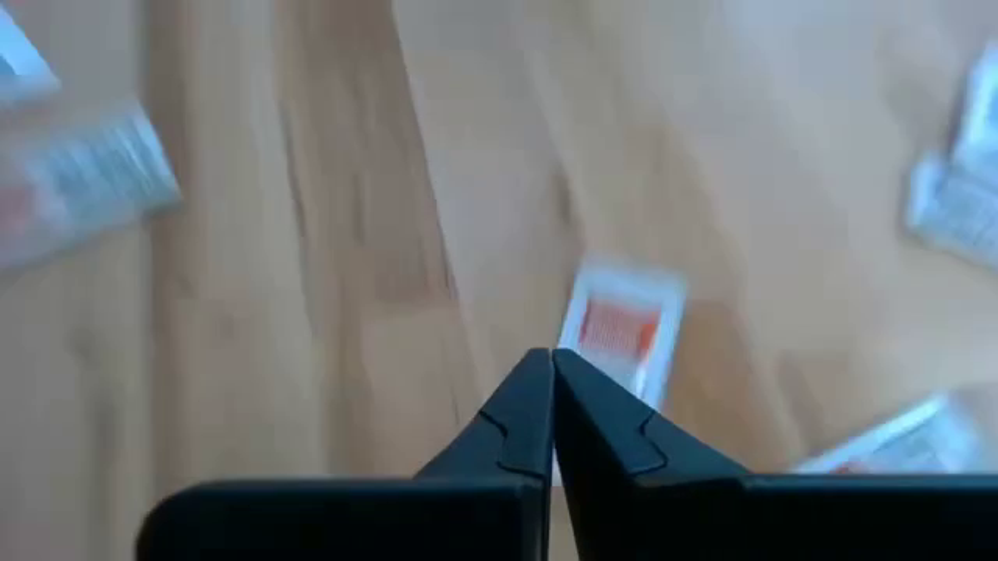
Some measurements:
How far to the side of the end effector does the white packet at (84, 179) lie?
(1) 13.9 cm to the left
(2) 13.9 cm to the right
(1)

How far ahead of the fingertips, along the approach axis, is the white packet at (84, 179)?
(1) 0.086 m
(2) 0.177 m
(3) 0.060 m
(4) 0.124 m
(3)

